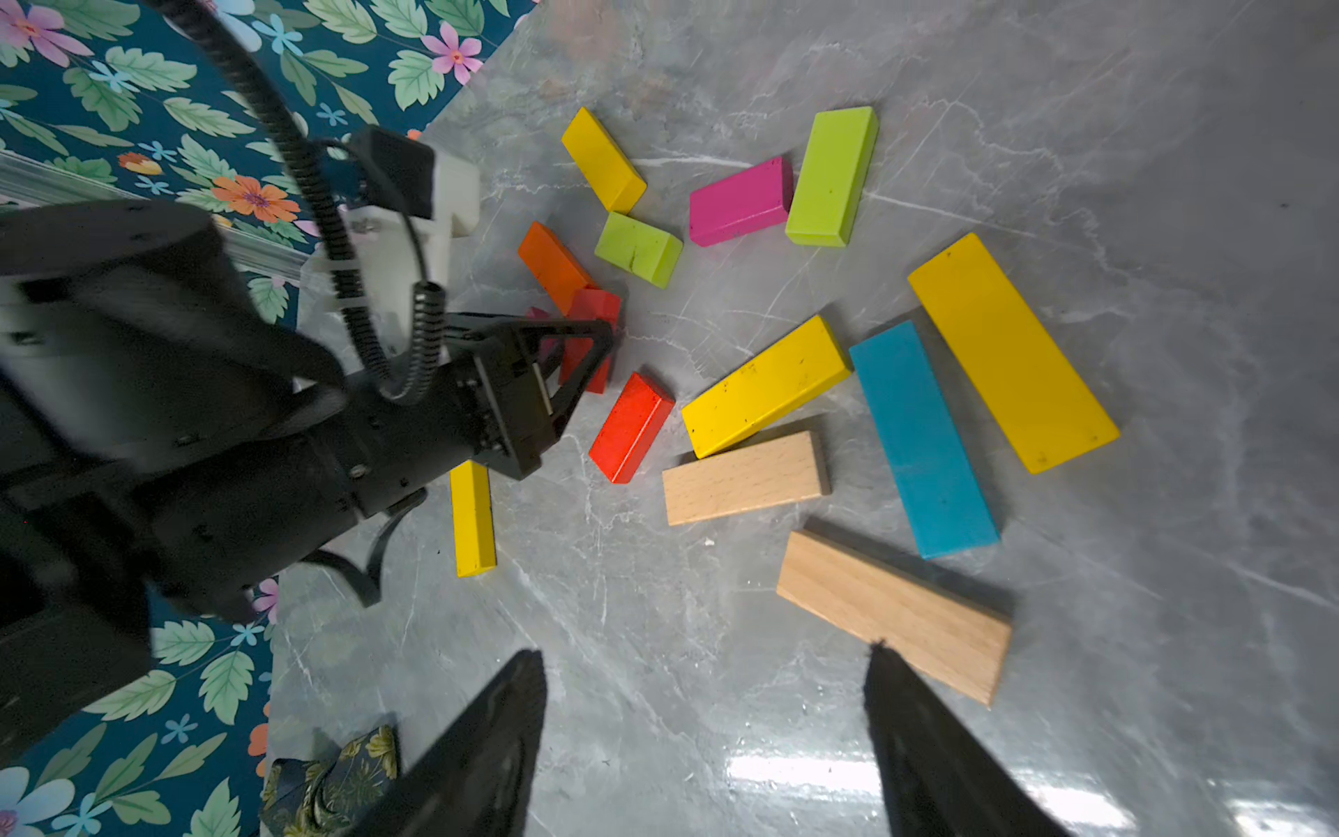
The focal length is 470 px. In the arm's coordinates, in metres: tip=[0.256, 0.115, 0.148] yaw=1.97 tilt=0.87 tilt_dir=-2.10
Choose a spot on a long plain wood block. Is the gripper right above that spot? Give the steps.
Long plain wood block: pixel (894, 616)
Going straight down, the gripper lands at: (862, 593)
Gap right in the image ≈ 0.012 m
Gap up in the image ≈ -0.007 m
Image right, in the arm's axes = (cos(yaw), sin(yaw)) = (cos(1.97), sin(1.97)) = (-0.389, 0.921)
Image up, in the arm's axes = (-sin(yaw), cos(yaw)) = (-0.921, -0.389)
Move = gap right × image right + gap up × image up = 0.012 × (-0.389, 0.921) + (-0.007) × (-0.921, -0.389) = (0.002, 0.014) m
New position = tip + move = (0.256, 0.115) + (0.002, 0.014) = (0.258, 0.129) m
Length of the move = √(0.002² + 0.014²) = 0.014 m
Lined up (within 0.02 m)? 0.014 < 0.02, so yes
